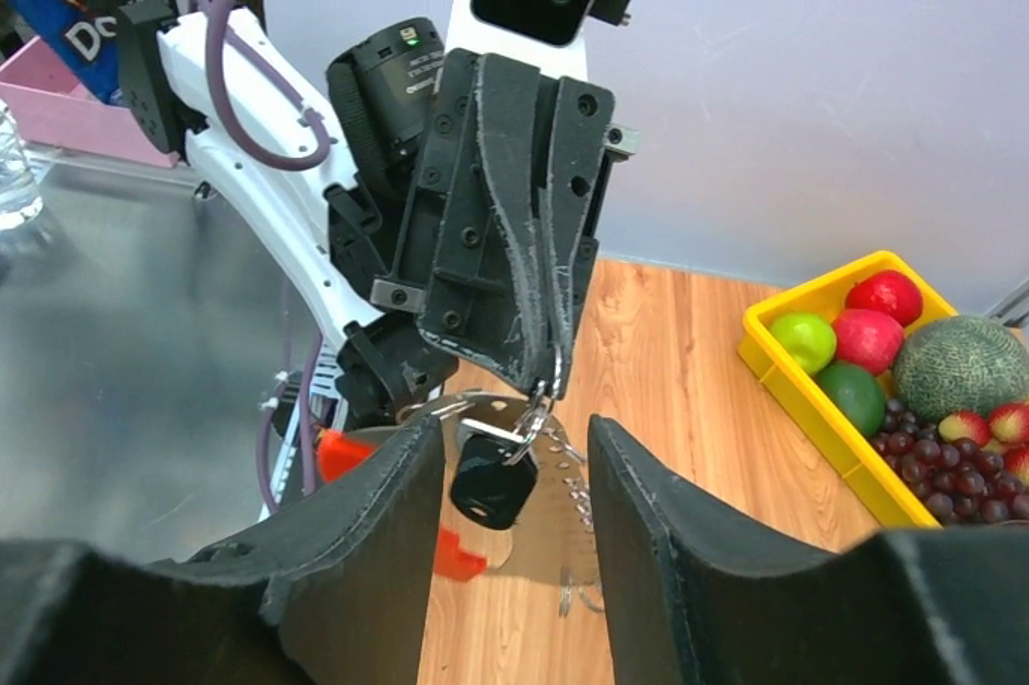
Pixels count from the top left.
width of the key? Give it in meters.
around 0.020 meters
